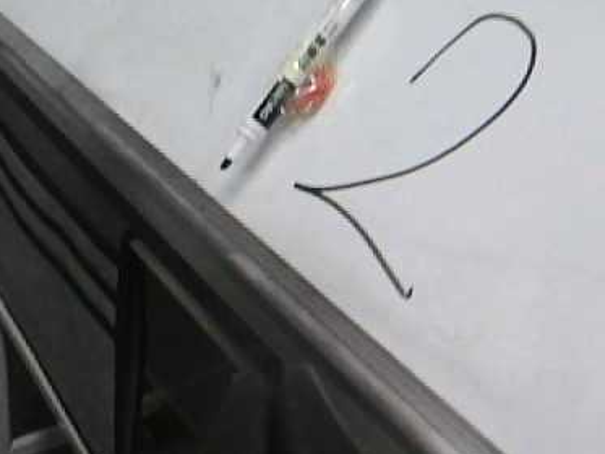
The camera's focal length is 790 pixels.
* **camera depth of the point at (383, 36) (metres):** 0.43
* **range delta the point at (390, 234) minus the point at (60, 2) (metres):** -0.28
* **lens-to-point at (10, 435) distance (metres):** 1.32
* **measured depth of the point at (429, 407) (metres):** 0.32
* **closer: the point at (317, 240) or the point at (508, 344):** point at (508, 344)
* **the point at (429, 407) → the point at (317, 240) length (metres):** 0.11
